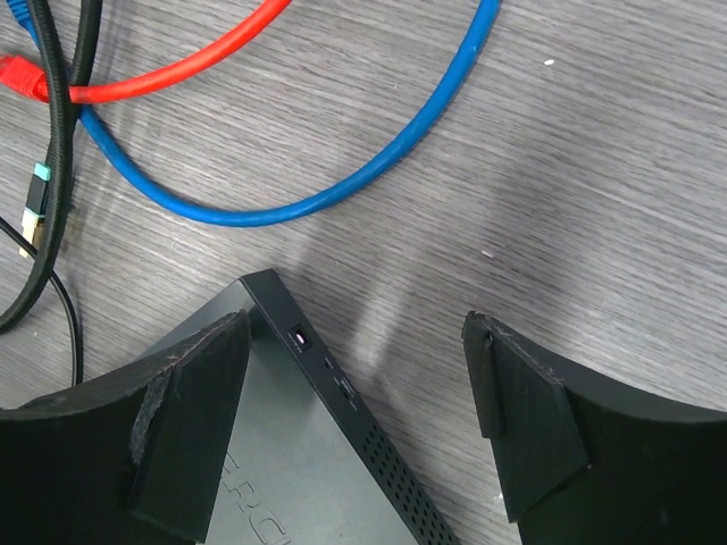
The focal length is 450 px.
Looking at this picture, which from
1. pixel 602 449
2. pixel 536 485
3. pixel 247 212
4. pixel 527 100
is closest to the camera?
pixel 602 449

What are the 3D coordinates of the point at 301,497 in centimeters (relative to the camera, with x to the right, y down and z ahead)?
(-2.2, 8.0, 15.6)

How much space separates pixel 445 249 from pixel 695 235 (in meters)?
0.08

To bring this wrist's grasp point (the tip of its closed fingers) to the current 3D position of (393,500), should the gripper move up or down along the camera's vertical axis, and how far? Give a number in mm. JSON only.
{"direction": "down", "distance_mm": 59}

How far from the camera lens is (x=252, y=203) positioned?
172mm

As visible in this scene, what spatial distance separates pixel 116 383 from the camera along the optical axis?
8.6 cm

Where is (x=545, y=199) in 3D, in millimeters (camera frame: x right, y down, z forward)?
(59, -24, 145)

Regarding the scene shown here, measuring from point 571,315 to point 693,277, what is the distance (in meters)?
0.04

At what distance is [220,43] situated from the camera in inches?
5.74

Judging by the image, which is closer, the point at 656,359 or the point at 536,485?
the point at 536,485

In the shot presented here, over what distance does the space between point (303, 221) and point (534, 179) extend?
8.3 centimetres

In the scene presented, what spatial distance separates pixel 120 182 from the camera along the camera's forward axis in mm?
186

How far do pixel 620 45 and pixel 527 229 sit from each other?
61mm

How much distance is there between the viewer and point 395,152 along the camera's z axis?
0.486 ft

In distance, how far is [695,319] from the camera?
5.47 inches

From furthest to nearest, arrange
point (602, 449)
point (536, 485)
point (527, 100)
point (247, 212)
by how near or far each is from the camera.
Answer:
point (247, 212), point (527, 100), point (536, 485), point (602, 449)

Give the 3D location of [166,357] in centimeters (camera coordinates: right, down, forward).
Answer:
(-4.6, 2.0, 10.3)

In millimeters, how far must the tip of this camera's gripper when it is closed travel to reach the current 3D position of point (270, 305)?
31

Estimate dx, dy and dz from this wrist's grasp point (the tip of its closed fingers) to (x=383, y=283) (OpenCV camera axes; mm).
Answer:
(9, -14, 14)

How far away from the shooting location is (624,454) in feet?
0.21

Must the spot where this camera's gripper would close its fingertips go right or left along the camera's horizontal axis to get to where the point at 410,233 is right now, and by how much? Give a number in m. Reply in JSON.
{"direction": "right", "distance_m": 0.019}

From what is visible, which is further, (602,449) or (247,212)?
(247,212)

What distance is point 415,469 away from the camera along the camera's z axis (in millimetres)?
170

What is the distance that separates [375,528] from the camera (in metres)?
0.15

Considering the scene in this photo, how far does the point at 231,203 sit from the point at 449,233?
8.5 cm

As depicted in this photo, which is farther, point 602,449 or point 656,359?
point 656,359

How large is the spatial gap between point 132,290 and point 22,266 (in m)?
0.06
